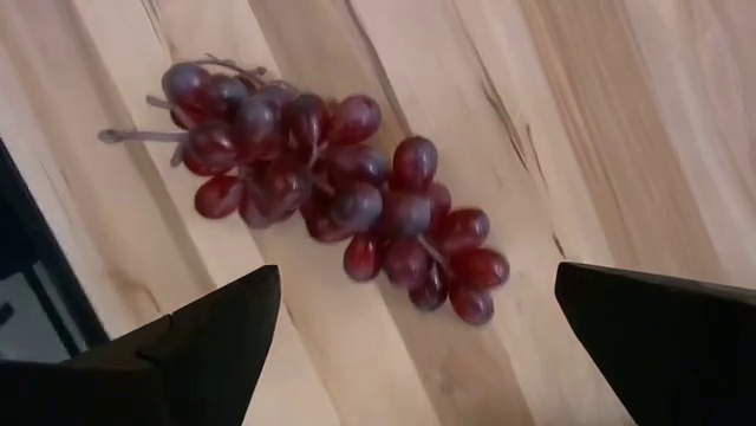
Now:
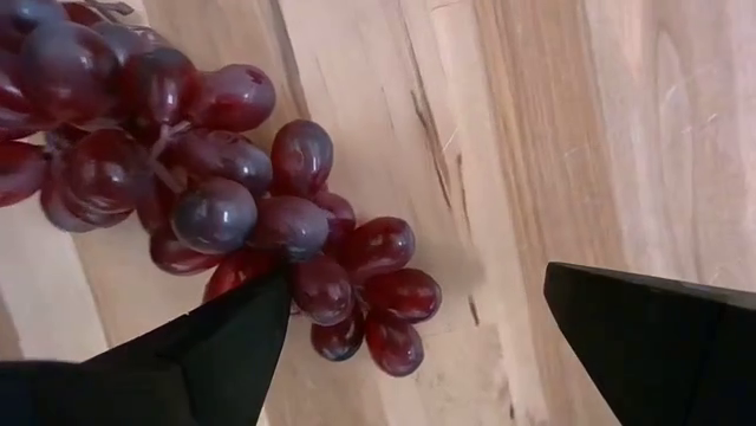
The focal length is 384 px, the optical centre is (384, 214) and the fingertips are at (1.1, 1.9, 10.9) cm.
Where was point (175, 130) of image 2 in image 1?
[320, 149]
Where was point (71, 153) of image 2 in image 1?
[259, 177]
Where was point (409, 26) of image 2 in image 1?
[471, 33]
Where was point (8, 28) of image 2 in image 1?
[219, 105]
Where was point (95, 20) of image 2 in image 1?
[254, 86]
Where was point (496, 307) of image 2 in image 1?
[577, 239]
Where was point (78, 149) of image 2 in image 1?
[268, 174]
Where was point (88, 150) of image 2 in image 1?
[273, 173]
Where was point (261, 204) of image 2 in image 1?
[385, 197]
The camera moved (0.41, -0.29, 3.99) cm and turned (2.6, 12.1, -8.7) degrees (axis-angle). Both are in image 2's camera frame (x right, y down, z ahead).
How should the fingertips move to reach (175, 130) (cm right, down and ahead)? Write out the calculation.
Match in image 1: (320, 149)
Lens distortion: small
Without the rotation = (320, 149) rotated by (-2.6, -12.1, 8.7) degrees = (244, 148)
Parallax in x = 244 - 175 = 69 px
Pixels from centre = 244 - 384 = -140 px
Depth = (focal length * move right - pixels from centre * move ahead) / parallax = (384 * 0.41 - (-140) * 3.99) / 69 = (157.44 - (-558.6)) / 69 = 716.04 / 69 = 10.4 cm
Right of the camera = (x - centre x) * depth / focal length = (175 - 384) * 10.4 / 384 = -5.7 cm
Down from the camera = (y - centre y) * depth / focal length = (130 - 214) * 10.4 / 384 = -2.3 cm
Offset = (right, down, depth) - fingertips = (-5.7, -2.3, 10.4) - (1.1, 1.9, 10.9) = (-6.8, -4.2, -0.5) cm
Between the fingers? no
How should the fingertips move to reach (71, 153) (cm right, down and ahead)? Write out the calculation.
Match in image 1: (259, 177)
Lens distortion: small
Without the rotation = (259, 177) rotated by (-2.6, -12.1, 8.7) degrees = (169, 165)
Parallax in x = 169 - 71 = 98 px
Pixels from centre = 169 - 384 = -215 px
Depth = (focal length * move right - pixels from centre * move ahead) / parallax = (384 * 0.41 - (-215) * 3.99) / 98 = (157.44 - (-857.85)) / 98 = 1015.29 / 98 = 10.4 cm
Right of the camera = (x - centre x) * depth / focal length = (71 - 384) * 10.4 / 384 = -8.5 cm
Down from the camera = (y - centre y) * depth / focal length = (153 - 214) * 10.4 / 384 = -1.7 cm
Offset = (right, down, depth) - fingertips = (-8.5, -1.7, 10.4) - (1.1, 1.9, 10.9) = (-9.6, -3.6, -0.5) cm
Between the fingers? no
